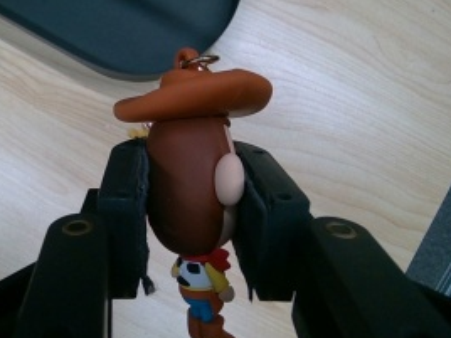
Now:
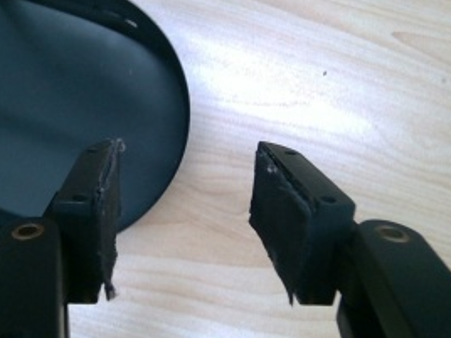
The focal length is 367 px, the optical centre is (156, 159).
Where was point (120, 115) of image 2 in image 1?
out of view
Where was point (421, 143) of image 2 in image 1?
[405, 56]
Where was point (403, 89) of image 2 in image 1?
[401, 12]
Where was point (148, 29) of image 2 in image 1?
out of view
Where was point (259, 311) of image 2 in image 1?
hidden
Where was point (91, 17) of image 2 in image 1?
out of view
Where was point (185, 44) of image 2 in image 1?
out of view
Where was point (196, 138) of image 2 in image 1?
[237, 19]
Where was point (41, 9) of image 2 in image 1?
out of view
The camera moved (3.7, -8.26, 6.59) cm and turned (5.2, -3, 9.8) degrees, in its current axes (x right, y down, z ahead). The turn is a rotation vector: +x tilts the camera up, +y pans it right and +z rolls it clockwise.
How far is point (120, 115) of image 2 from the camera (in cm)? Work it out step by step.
In image 1: out of view, so can't triangulate
Depth ≈ 23.1 cm
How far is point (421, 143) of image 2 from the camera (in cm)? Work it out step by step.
In image 1: (405, 56)
Lens distortion: small
Without the rotation = (405, 56) rotated by (-5.2, 3, -9.8) degrees = (408, 45)
Shift in y = 45 − 143 = -98 px
Pixels from centre = 45 − 159 = -114 px
Depth = (focal length × move down − pixels from centre × move ahead) ÷ shift = (367 × (-8.26) − (-114) × 6.59) ÷ (-98) = (-3031.42 − (-751.26)) ÷ (-98) = -2280.16 ÷ (-98) = 23.3 cm
